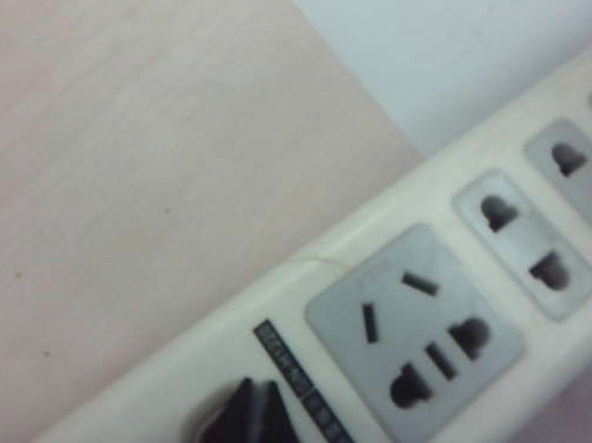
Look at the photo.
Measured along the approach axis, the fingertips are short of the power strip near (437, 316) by 2.0 cm.
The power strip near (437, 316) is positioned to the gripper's right.
